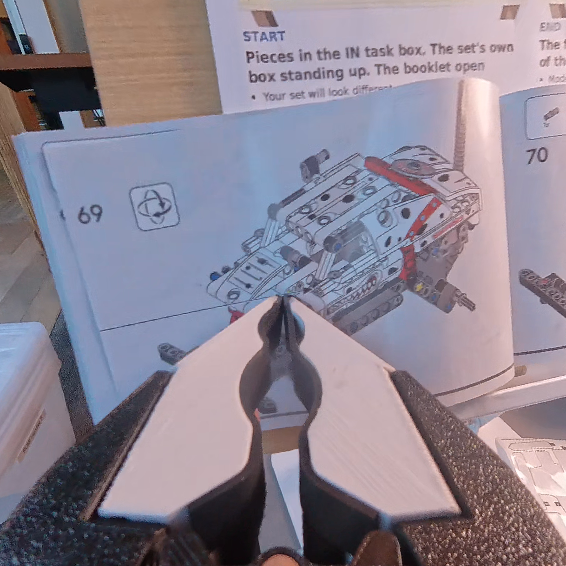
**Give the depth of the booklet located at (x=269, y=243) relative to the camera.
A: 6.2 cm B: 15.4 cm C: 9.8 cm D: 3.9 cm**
B

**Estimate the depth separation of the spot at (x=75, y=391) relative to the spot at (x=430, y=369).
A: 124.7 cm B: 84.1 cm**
A

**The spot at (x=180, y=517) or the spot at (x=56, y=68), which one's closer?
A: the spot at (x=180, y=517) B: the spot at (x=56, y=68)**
A

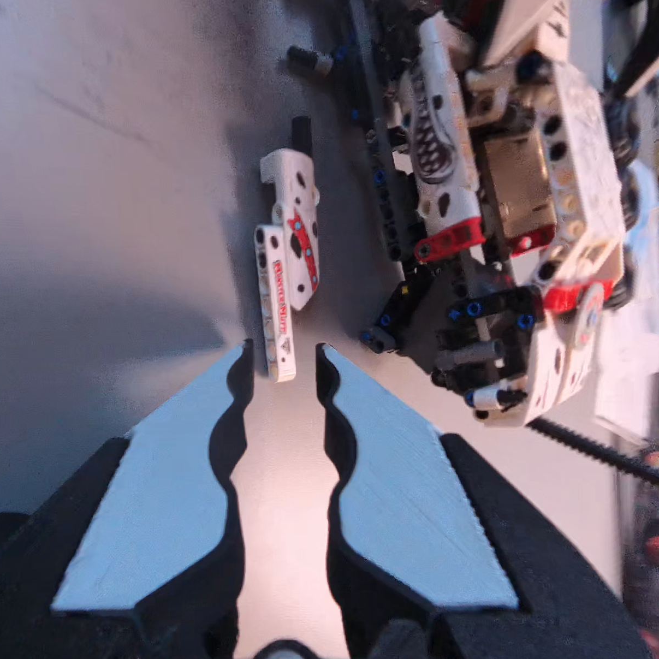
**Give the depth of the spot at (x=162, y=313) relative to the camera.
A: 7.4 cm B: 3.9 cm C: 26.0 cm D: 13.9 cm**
D

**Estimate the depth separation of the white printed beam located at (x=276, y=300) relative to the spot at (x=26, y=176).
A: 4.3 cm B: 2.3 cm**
A

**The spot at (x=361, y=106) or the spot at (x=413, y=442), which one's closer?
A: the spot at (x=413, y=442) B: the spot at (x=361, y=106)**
A

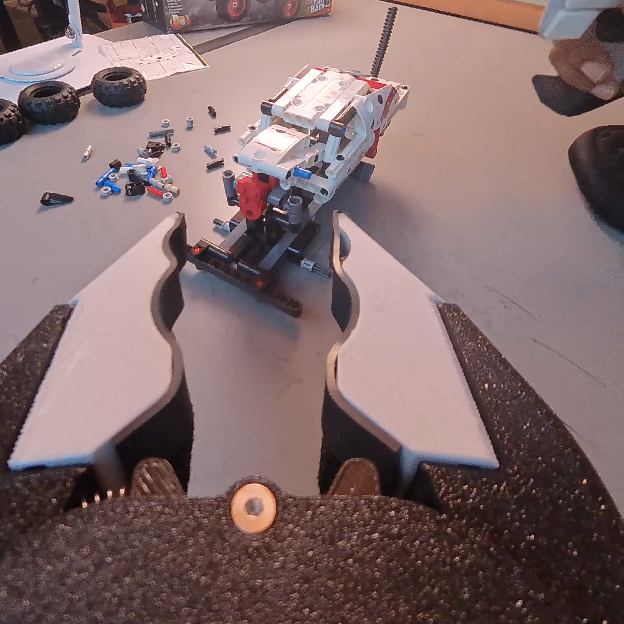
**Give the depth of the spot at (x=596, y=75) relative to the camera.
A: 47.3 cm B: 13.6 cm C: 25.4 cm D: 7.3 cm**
C

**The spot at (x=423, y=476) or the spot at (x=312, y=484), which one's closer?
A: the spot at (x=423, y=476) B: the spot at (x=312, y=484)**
A

